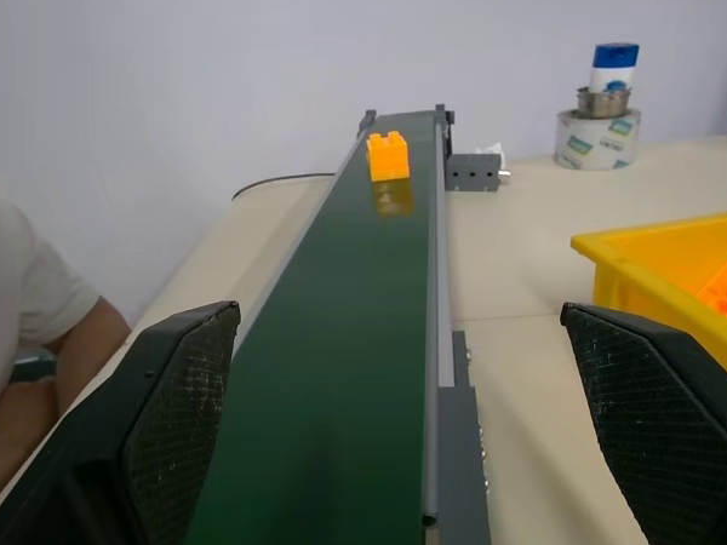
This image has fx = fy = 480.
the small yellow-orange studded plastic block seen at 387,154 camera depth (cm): 40.4
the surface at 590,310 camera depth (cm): 9.6
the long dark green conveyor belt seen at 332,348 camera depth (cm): 19.7
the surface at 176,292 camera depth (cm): 43.2
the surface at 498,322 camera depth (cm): 32.8
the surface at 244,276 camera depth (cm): 44.0
